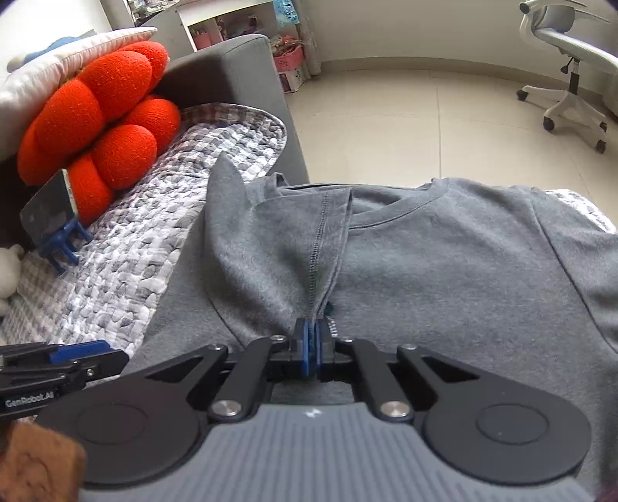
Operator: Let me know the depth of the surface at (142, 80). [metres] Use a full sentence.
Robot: The surface at (142, 80) is at a depth of 0.352 m.
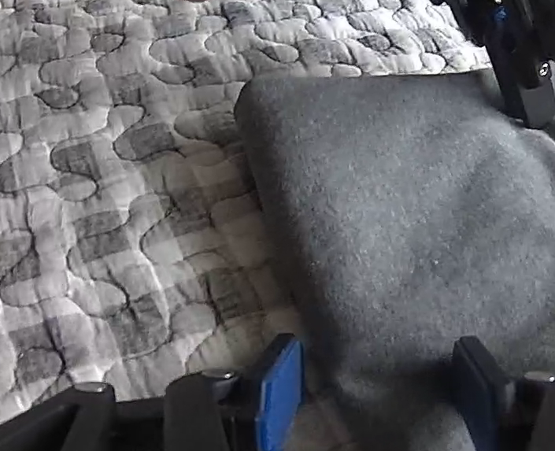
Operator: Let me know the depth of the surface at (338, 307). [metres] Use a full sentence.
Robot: The surface at (338, 307) is at a depth of 0.160 m.
